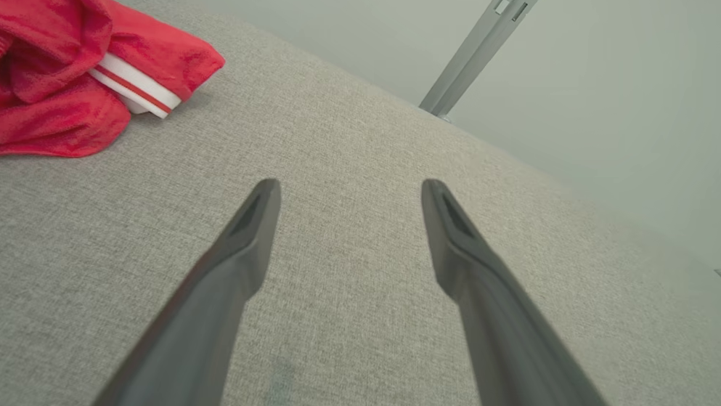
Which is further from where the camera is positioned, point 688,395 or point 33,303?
point 688,395

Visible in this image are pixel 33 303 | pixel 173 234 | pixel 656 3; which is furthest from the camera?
pixel 656 3

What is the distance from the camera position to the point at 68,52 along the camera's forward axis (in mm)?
155

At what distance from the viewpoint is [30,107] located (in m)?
0.15

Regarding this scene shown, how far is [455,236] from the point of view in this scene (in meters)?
0.08

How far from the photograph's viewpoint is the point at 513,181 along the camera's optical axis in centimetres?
39.6

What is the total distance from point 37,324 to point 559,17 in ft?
2.54

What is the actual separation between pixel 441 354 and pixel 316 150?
15.8 cm

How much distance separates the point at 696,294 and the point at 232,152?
21.91 inches

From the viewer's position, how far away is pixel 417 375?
0.20 m

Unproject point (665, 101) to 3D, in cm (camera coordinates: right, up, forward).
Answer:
(60.2, 20.0, 69.6)

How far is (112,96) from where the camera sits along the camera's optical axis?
0.619 feet

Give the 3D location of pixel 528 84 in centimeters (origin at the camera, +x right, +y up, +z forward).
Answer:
(33.7, 23.8, 70.5)

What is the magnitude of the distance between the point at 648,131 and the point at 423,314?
0.80m

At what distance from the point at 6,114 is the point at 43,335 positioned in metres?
0.10

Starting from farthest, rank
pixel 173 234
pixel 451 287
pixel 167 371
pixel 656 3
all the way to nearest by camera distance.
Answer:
pixel 656 3
pixel 173 234
pixel 451 287
pixel 167 371

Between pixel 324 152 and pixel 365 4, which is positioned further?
pixel 365 4

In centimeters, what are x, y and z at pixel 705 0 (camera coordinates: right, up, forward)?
(57.6, 33.5, 56.0)

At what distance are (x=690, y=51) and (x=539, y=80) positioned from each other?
25.4 cm

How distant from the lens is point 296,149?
257 mm

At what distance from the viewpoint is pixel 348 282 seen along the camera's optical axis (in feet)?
0.68

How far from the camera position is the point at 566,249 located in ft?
1.13

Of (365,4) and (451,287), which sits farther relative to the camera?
(365,4)
